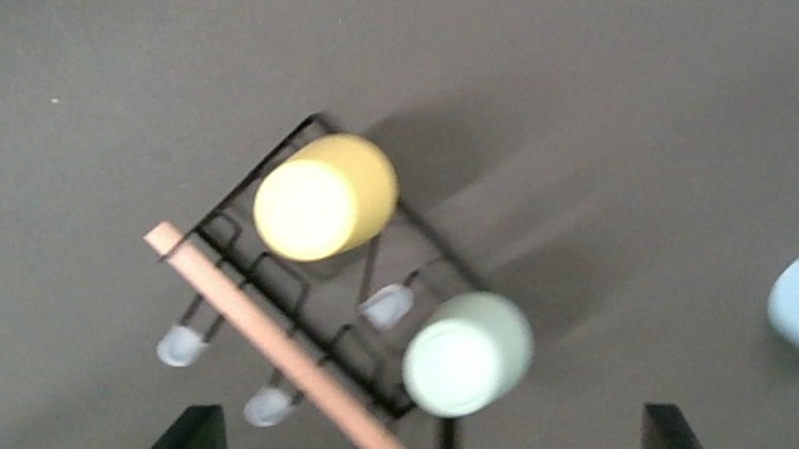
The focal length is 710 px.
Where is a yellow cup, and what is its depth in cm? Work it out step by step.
Pixel: (328, 197)
Endpoints: (300, 148), (350, 248)
Size in the image = √((350 − 300)² + (248 − 148)²) = 112 px
Real size ≈ 6.4 cm
Distance = focal length × real size / size in the image = 710 × 6.4 / 112 = 40.6 cm
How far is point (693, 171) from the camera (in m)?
0.554
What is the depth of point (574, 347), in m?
0.586
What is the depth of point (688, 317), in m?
0.583
